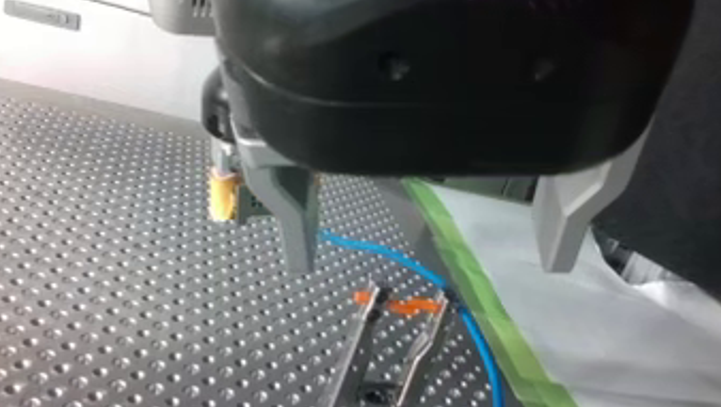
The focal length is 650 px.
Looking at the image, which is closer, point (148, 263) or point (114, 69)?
point (148, 263)

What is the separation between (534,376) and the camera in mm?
501

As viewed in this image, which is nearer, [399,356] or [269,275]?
[399,356]

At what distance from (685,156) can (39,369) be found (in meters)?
0.737

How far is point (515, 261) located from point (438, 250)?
10.4 centimetres

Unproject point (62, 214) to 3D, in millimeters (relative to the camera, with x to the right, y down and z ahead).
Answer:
(-233, 9, 517)

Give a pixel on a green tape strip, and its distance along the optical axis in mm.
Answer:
[502,320], 572 mm

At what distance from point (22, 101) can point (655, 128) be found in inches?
29.23

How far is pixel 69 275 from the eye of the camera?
1.460 feet

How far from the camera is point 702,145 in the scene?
2.546 feet

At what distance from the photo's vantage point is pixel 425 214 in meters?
0.762

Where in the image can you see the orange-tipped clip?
[397, 303]

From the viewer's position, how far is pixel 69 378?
0.359 m

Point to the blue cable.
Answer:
[404,261]

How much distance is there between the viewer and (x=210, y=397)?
376 mm

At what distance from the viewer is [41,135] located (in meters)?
0.641

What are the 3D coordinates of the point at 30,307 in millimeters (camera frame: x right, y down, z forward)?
(-202, 64, 404)

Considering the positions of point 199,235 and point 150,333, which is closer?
point 150,333

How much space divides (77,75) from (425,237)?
461mm

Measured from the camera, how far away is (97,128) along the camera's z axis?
698 millimetres
